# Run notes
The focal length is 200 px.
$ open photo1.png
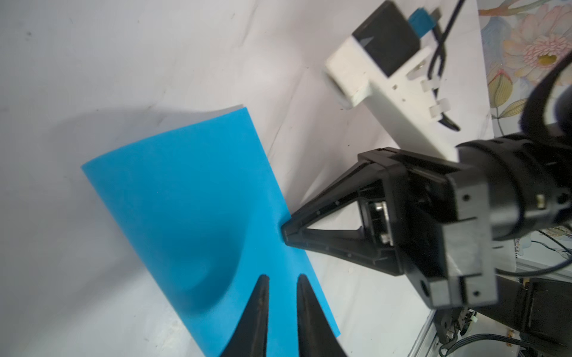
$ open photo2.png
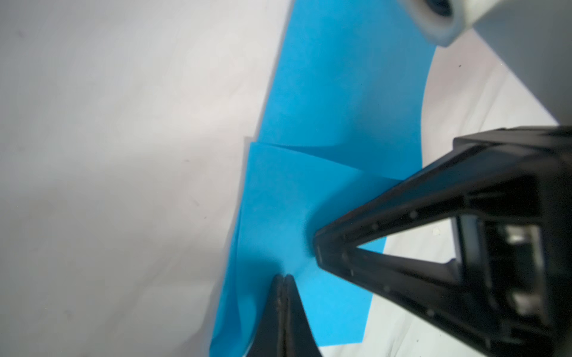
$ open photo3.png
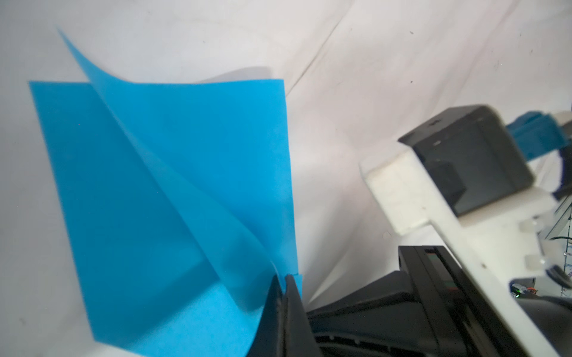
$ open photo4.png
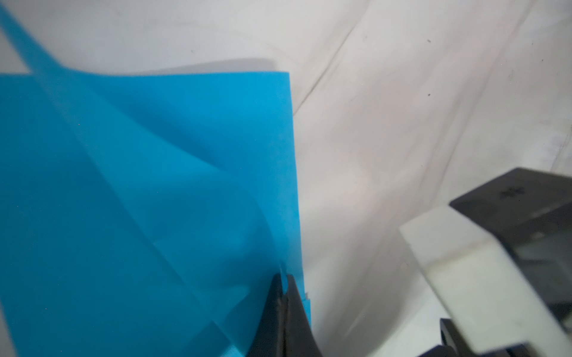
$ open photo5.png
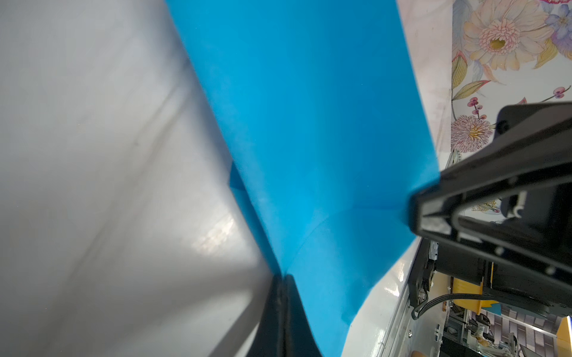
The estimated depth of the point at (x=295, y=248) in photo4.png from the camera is 10 cm.
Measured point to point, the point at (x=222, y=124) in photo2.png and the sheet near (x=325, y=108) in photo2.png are 5 cm apart.
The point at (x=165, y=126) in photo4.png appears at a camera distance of 7 cm.
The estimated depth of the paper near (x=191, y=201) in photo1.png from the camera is 11 cm.
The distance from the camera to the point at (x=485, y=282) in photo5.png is 27 cm.
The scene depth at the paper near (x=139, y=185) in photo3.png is 9 cm.
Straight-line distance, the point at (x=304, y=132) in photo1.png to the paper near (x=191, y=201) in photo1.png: 9 cm.
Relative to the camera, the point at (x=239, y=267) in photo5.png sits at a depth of 8 cm.
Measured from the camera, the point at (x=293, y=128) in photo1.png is 16 cm away.
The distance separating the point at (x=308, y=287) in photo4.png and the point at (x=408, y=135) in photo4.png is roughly 11 cm.
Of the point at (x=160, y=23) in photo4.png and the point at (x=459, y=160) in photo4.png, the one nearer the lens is the point at (x=160, y=23) in photo4.png.
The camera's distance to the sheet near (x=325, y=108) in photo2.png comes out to 10 cm.
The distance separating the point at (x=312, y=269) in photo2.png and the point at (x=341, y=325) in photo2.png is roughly 4 cm.
